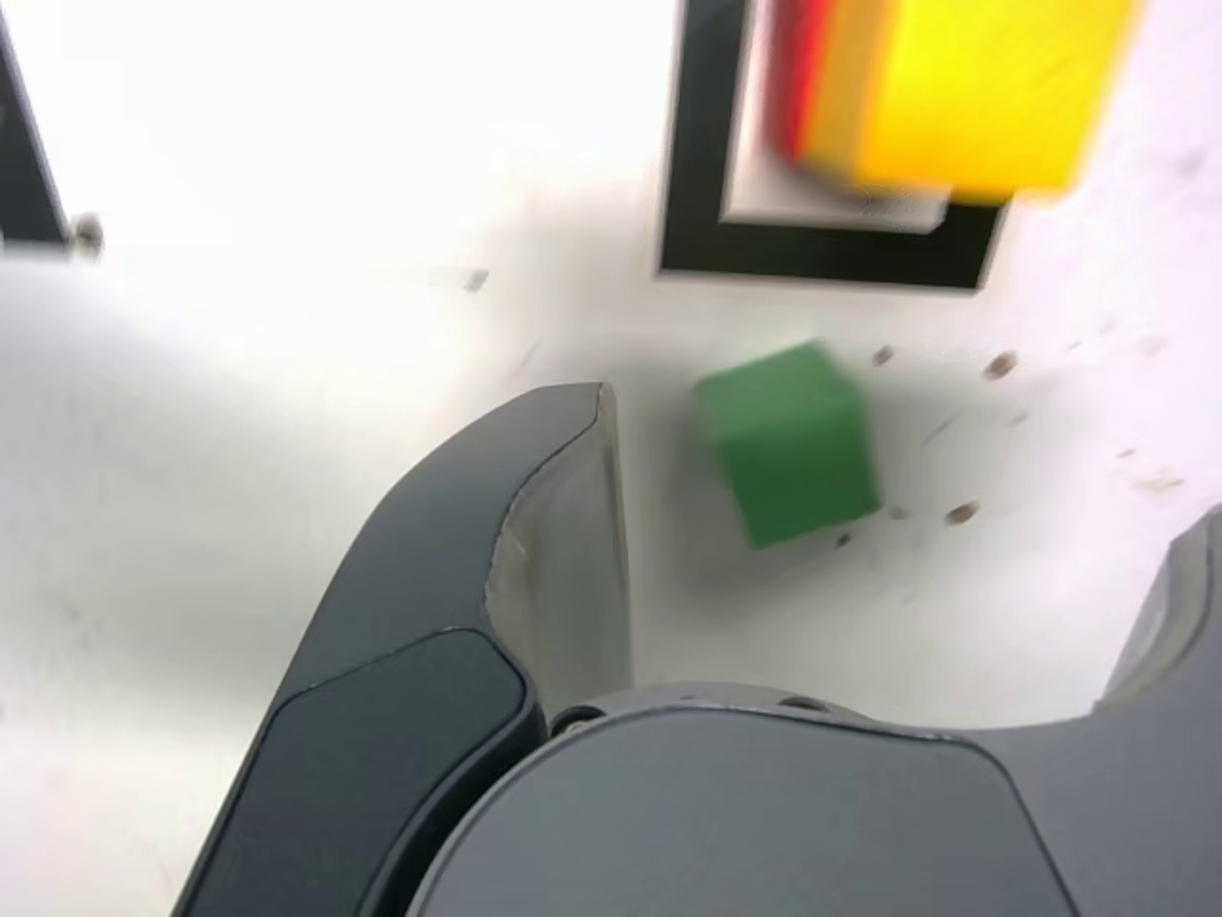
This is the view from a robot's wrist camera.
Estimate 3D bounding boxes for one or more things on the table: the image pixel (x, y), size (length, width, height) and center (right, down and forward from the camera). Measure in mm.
1. green cube: [787, 430]; [43, 41, 37]; [53, -6, 226] mm

